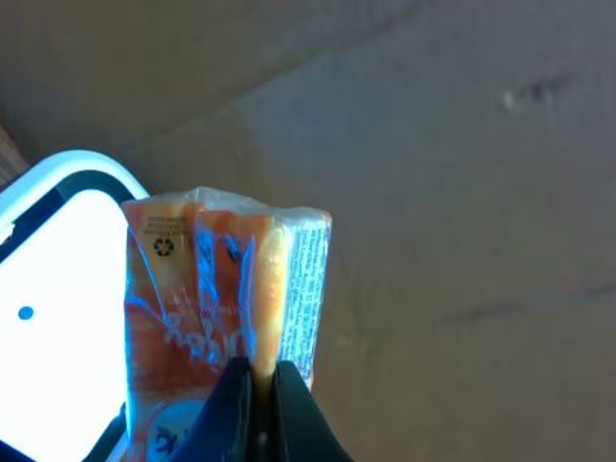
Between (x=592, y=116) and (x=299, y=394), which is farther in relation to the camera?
(x=592, y=116)

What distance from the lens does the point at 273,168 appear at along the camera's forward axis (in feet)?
0.633

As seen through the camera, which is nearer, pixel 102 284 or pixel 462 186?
pixel 102 284

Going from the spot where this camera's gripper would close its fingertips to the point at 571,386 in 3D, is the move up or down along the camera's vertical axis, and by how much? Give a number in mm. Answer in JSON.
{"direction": "down", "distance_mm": 45}

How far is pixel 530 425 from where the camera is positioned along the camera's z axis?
0.243m

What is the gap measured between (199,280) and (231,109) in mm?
108

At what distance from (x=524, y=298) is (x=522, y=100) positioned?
9.2 cm

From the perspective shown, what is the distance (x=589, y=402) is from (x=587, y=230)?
0.336 ft

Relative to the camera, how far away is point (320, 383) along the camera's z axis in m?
0.259

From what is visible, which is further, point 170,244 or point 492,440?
point 492,440

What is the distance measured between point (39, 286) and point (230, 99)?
109 mm

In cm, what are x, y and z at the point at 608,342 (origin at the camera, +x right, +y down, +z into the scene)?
(14.0, 5.2, 20.8)

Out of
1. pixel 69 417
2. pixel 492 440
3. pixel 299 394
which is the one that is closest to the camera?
pixel 299 394

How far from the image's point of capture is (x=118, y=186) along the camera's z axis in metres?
0.140

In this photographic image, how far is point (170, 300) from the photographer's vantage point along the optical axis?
0.323 ft

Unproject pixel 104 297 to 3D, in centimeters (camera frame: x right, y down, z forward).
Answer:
(-6.6, 2.2, 12.9)

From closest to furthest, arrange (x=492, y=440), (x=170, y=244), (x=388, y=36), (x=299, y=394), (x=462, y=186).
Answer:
1. (x=299, y=394)
2. (x=170, y=244)
3. (x=388, y=36)
4. (x=462, y=186)
5. (x=492, y=440)

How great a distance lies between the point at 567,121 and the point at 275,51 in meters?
0.114

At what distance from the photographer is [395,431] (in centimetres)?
26.8

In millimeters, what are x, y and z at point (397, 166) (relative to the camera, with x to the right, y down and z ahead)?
(38, -28, 183)

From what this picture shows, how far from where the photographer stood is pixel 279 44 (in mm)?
166

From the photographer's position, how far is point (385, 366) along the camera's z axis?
0.795ft

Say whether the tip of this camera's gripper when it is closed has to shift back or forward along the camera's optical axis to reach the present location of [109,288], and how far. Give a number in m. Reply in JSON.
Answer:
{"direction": "forward", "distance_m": 0.037}

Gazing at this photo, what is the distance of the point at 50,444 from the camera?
0.367ft

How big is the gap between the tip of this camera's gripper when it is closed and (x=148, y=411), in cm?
3.4

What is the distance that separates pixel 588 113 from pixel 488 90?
0.118 ft

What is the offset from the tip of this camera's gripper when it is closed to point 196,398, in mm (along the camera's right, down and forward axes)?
(-18, 8, 8)
